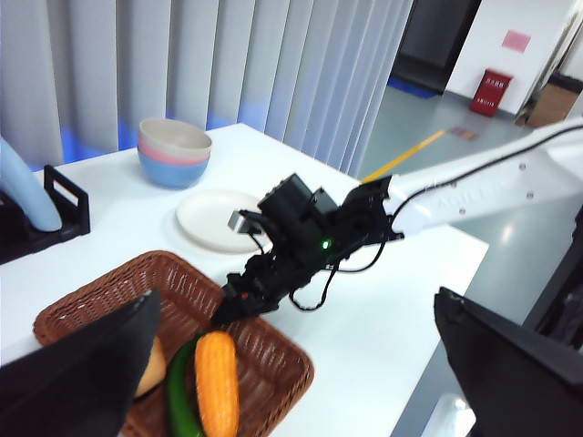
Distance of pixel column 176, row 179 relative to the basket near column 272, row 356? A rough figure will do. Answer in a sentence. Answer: The Euclidean distance from the basket near column 272, row 356 to pixel column 176, row 179 measures 47 cm.
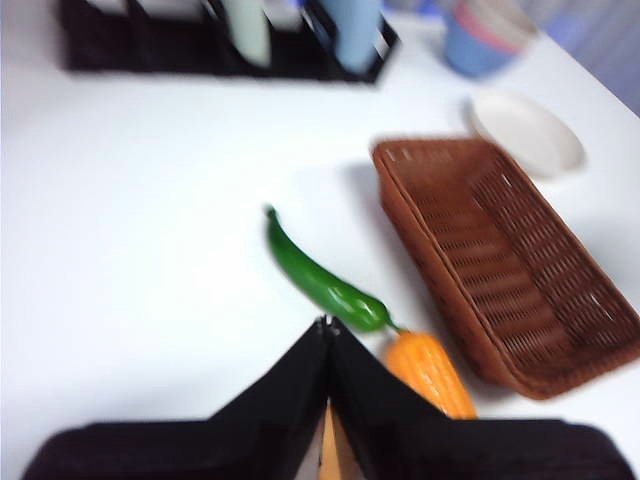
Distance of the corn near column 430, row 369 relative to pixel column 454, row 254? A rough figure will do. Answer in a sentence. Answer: The Euclidean distance from pixel column 454, row 254 to the corn near column 430, row 369 measures 17 cm.
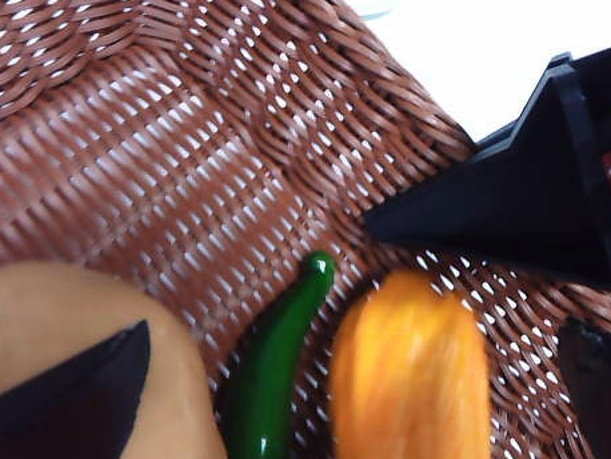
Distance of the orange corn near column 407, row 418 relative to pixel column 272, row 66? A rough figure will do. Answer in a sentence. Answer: The Euclidean distance from pixel column 272, row 66 to the orange corn near column 407, row 418 measures 14 cm.
